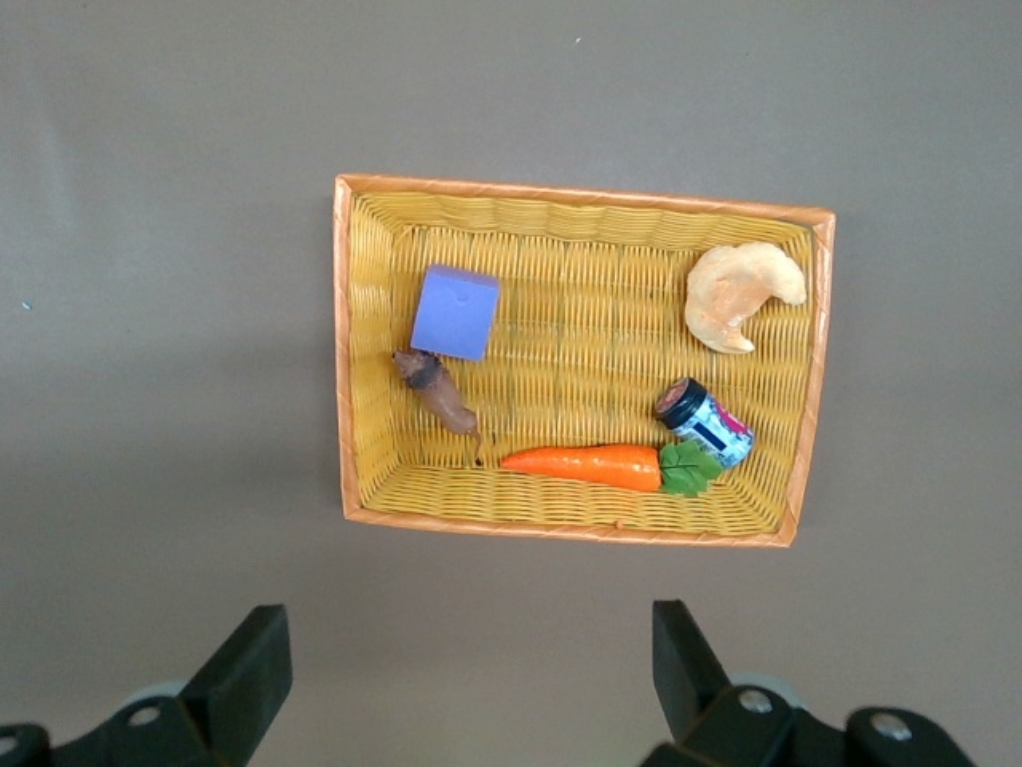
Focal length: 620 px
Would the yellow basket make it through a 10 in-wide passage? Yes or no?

No

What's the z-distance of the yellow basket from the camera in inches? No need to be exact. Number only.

22

